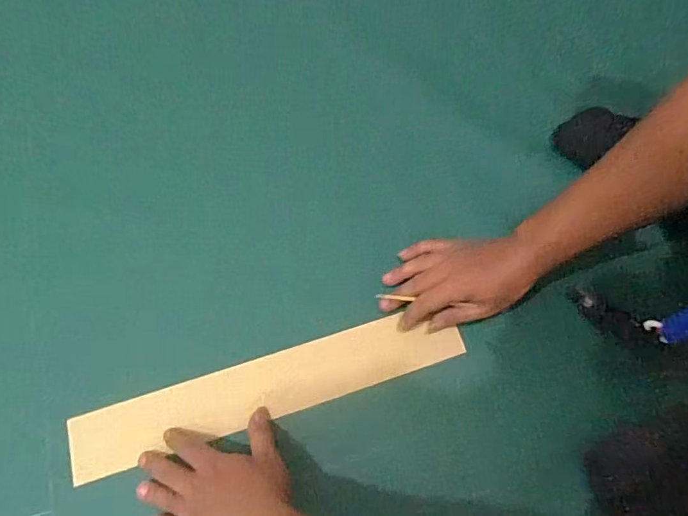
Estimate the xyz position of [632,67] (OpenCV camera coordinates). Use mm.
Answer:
(357, -235, 603)

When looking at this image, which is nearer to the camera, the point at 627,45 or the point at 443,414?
the point at 443,414

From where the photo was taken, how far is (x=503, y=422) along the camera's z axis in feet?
1.678

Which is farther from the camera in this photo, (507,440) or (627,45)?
(627,45)

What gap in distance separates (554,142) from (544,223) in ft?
0.778

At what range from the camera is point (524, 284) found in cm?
49.1

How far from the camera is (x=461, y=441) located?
0.508 m

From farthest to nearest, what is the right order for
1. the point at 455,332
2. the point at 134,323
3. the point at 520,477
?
the point at 134,323, the point at 455,332, the point at 520,477

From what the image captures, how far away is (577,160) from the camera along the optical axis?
0.672 metres

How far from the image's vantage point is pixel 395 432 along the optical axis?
20.21 inches

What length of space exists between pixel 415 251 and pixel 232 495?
0.994 ft

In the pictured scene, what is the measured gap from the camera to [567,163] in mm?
674

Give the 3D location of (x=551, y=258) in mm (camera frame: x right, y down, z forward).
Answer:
(200, 1, 473)

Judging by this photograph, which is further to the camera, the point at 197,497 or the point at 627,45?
the point at 627,45

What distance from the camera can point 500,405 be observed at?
1.702ft

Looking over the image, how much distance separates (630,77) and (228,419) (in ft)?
2.039

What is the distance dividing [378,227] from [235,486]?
0.450 metres

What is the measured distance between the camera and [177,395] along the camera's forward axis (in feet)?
1.717

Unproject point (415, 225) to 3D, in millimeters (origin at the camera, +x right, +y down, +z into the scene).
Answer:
(110, -50, 761)

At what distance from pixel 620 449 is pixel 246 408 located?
14.65 inches

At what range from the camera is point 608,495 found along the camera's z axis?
457 millimetres

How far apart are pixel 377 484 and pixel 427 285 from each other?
0.670 ft

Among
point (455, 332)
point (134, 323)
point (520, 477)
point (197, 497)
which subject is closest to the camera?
point (197, 497)
